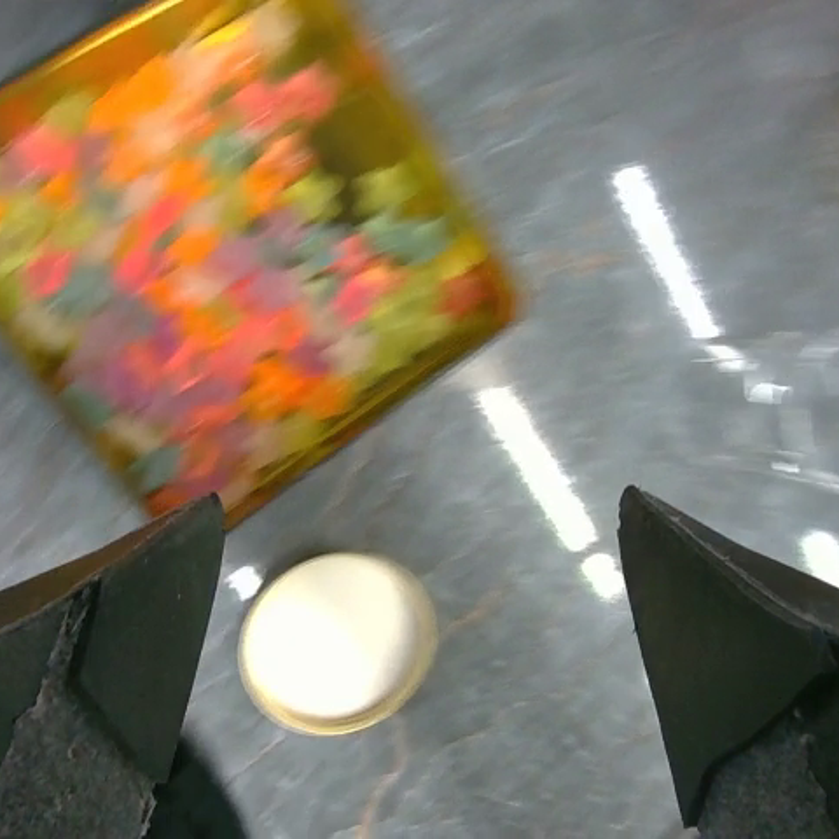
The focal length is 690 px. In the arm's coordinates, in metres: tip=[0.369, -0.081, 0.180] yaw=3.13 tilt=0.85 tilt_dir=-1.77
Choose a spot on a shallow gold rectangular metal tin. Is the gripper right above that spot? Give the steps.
Shallow gold rectangular metal tin: pixel (380, 126)
Going straight down, the gripper lands at: (349, 448)
Offset right in the image ≈ 0.014 m
Offset up in the image ≈ 0.139 m
Image right, in the arm's axes = (cos(yaw), sin(yaw)) = (cos(3.13), sin(3.13)) = (-1.000, 0.012)
Image up, in the arm's axes = (-sin(yaw), cos(yaw)) = (-0.012, -1.000)
Move = offset right · image right + offset up · image up = 0.014 · (-1.000, 0.012) + 0.139 · (-0.012, -1.000) = (-0.016, -0.139) m
New position = tip + move = (0.369, -0.081) + (-0.016, -0.139) = (0.353, -0.220) m
Distance to move = √((-0.016)² + (-0.139)²) = 0.140 m
Lined up (within 0.02 m)? 0.140 ≥ 0.02, so no
